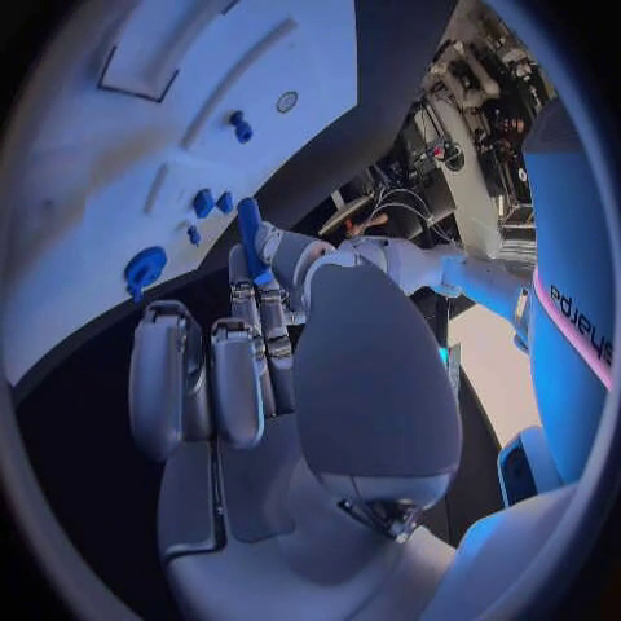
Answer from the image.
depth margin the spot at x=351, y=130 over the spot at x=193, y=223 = 0.042 meters
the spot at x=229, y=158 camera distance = 0.143 meters
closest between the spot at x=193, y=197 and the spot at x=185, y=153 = The spot at x=185, y=153
